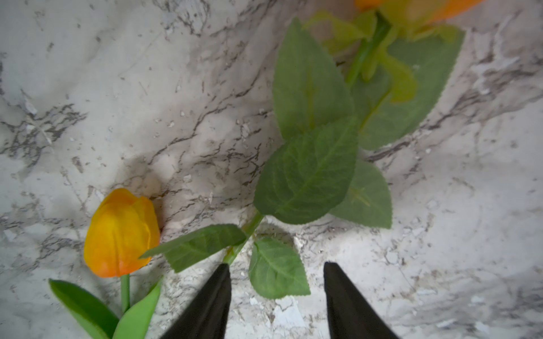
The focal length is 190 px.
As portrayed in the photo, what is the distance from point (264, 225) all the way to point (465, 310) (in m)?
0.131

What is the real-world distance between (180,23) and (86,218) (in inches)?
5.36

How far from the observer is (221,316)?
8.4 centimetres

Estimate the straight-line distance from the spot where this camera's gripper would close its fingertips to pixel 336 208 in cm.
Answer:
4.6

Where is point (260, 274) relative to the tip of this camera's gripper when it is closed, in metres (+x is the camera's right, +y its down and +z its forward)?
(-0.008, 0.007, 0.015)

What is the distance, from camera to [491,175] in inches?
3.78

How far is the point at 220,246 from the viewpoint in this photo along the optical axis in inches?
3.61

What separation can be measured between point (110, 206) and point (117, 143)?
0.129ft

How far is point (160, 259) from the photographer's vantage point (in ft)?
0.436

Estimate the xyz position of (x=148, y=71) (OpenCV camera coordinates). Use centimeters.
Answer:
(-6.9, -5.0, 10.4)

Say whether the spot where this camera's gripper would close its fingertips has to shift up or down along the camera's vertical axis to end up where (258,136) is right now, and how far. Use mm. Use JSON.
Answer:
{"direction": "up", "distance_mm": 67}

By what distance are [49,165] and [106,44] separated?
0.287 ft

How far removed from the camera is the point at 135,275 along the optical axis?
13.9 centimetres

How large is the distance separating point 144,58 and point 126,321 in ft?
0.509

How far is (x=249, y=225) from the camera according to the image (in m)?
0.114

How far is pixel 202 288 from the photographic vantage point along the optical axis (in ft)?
0.251

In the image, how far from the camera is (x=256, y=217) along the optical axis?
0.112 metres

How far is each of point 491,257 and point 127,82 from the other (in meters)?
0.224

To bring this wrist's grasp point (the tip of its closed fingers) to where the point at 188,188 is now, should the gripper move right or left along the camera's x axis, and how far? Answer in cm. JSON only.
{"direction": "left", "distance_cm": 5.3}

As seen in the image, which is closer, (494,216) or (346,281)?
(346,281)

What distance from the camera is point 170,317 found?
0.476 ft

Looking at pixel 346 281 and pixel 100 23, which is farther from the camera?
pixel 100 23

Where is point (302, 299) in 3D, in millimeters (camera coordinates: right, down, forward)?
(19, 82, 127)

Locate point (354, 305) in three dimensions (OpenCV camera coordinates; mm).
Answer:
(29, 46, 68)
